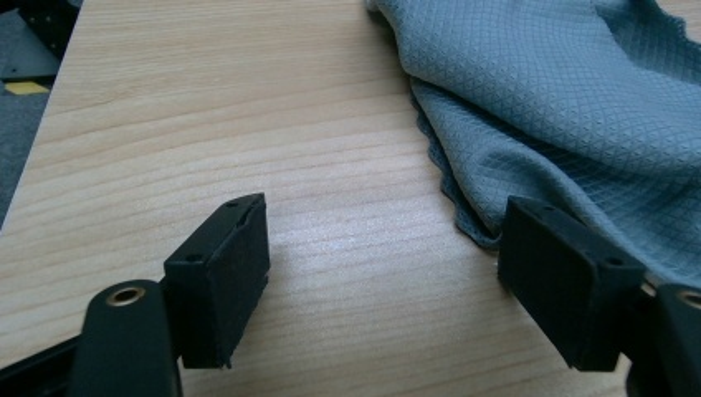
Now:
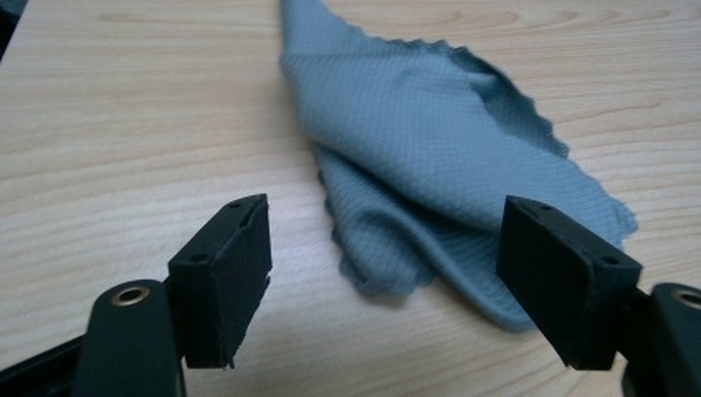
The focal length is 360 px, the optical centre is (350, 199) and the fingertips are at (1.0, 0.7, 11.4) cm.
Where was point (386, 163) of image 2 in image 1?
[514, 96]
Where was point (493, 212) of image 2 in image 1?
[647, 155]
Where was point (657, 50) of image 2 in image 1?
out of view
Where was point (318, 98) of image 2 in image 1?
[425, 22]
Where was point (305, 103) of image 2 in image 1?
[409, 30]
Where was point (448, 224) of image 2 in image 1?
[592, 167]
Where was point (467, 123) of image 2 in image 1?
[595, 53]
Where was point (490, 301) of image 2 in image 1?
[655, 263]
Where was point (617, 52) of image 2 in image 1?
out of view
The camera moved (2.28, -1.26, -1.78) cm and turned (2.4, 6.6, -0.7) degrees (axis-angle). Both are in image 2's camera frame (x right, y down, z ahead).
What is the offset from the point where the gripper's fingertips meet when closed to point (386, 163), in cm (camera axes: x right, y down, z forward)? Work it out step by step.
In image 1: (514, 96)
Lens distortion: small
Corrected for the turn = (514, 96) rotated by (-2.4, -6.6, 0.7) degrees = (466, 118)
Disparity in x = 466 - 386 = 80 px
Pixels from centre = 466 - 350 = 116 px
Depth = (focal length * move right - pixels from centre * move ahead) / disparity = (360 * 2.28 - 116 * (-1.78)) / 80 = (820.8 - (-206.48)) / 80 = 1027.28 / 80 = 12.8 cm
Right of the camera = (x - centre x) * depth / focal length = (386 - 350) * 12.8 / 360 = 1.3 cm
Down from the camera = (y - centre y) * depth / focal length = (163 - 199) * 12.8 / 360 = -1.3 cm
From the fingertips = (right, down, depth) - fingertips = (1.3, -1.3, 12.8) - (1.0, 0.7, 11.4) = (0.3, -2.0, 1.4) cm
Between the fingers? no
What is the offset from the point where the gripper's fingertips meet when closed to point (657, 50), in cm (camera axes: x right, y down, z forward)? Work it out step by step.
In image 1: out of view, so can't triangulate
Estimated depth ≈ 23.6 cm
Right of the camera ≈ 20.3 cm
Down from the camera ≈ -9.8 cm
From the fingertips = (right, down, depth) - fingertips = (20.3, -9.8, 23.6) - (1.0, 0.7, 11.4) = (19.3, -10.5, 12.2) cm
Between the fingers? no
